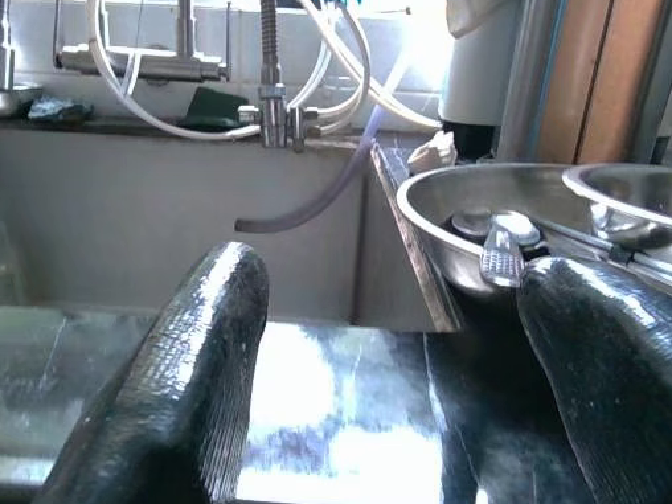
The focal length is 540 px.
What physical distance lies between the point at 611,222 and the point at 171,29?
0.509 meters

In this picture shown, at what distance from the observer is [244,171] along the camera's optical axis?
1.860ft

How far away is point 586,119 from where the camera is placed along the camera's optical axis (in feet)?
1.266

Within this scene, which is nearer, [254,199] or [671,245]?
[671,245]

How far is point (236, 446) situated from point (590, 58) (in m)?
0.392

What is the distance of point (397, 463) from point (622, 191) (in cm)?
19.3

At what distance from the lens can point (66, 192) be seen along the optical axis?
57.5cm

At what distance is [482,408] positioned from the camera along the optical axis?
154 millimetres

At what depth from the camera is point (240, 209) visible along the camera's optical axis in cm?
58.0

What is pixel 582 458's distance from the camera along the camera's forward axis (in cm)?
8.1

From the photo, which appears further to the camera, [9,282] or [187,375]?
[9,282]

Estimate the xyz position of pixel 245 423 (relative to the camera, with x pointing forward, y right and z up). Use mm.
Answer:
(77, -13, -25)

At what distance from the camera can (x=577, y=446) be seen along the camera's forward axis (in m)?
0.082

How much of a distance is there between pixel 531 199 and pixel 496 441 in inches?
7.54

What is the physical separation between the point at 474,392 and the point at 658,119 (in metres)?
0.323

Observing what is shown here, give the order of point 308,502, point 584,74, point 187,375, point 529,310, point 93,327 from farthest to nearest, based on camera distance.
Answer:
point 584,74 > point 93,327 > point 308,502 > point 529,310 > point 187,375

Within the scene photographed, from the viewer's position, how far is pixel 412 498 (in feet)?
0.397

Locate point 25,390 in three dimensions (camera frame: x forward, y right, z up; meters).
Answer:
(0.147, -0.087, -0.039)

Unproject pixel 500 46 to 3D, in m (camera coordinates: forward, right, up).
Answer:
(0.453, 0.139, 0.173)

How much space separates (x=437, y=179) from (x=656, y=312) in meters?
0.208

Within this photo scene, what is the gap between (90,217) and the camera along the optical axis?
1.919ft

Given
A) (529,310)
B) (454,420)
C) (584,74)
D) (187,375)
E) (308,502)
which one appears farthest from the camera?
(584,74)

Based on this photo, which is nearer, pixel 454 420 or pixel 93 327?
pixel 454 420
